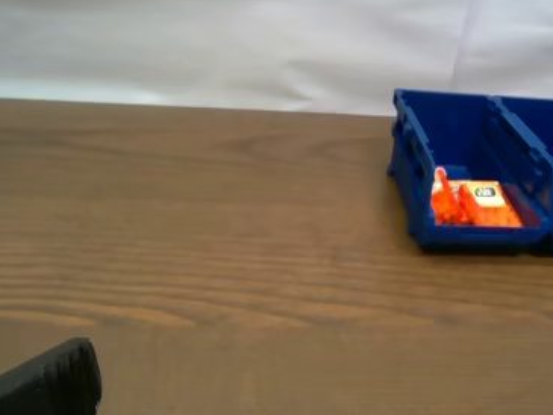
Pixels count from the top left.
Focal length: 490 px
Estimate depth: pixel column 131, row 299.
about 34.4 cm
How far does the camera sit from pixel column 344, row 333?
about 31.9 cm
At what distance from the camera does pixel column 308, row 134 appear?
about 56.2 cm
